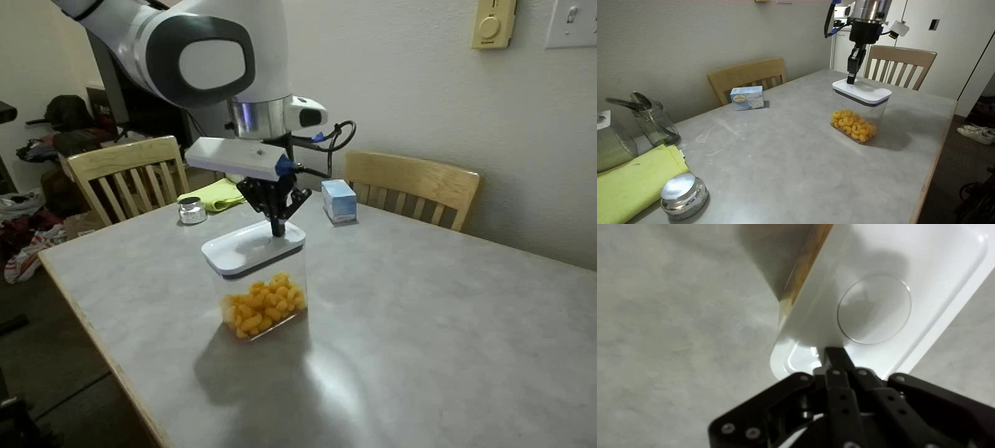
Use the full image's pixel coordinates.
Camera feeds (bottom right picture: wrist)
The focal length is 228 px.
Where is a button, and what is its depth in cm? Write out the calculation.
Position in the image: (875, 309)
Opposite edges: (851, 339), (896, 279)
Span in pixels = sqrt((896 - 851)**2 + (339 - 279)**2) = 75 px
True span ~ 5.0 cm
Depth = focal length * true span / span in pixels = 228 * 5.0 / 75 = 15.2 cm
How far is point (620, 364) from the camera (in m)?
0.35
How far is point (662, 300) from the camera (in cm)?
31.0
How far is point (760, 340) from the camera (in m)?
0.34
